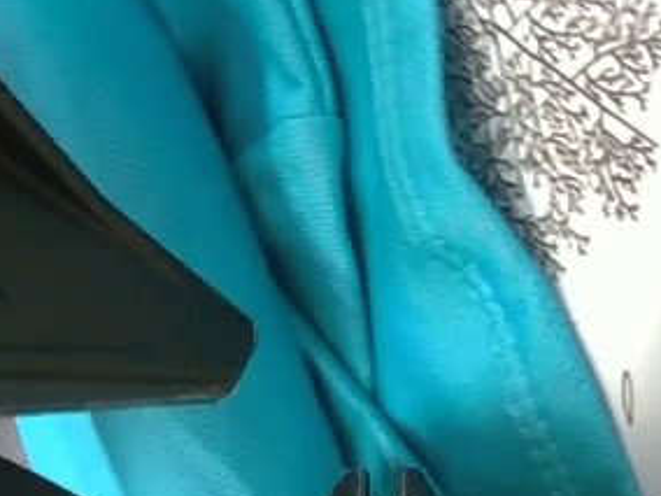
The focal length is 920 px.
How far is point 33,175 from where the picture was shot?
12.2 cm

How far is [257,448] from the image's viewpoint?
0.493ft

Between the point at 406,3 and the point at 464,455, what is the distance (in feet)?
0.213

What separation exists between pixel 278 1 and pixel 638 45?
6.6 cm

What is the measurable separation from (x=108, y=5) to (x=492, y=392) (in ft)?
0.322

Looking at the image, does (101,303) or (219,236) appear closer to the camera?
(101,303)

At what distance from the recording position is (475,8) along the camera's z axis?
0.414ft

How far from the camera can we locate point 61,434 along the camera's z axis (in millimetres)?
187

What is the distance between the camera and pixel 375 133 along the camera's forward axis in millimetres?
137

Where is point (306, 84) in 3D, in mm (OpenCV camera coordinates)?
(-4, -26, 151)

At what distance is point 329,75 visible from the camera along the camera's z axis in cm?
15.0

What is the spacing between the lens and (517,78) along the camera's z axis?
121 millimetres

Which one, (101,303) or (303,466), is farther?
(303,466)

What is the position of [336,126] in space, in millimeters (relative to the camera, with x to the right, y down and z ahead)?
(1, -19, 151)

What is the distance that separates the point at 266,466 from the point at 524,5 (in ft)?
0.268

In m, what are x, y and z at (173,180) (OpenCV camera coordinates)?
(-0.027, -0.011, 0.161)

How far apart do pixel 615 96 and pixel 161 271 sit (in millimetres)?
62

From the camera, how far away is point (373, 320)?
0.150 metres

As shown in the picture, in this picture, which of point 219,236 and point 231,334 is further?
point 219,236

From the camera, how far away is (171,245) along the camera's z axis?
0.157 m

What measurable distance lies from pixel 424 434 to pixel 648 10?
7.1 centimetres
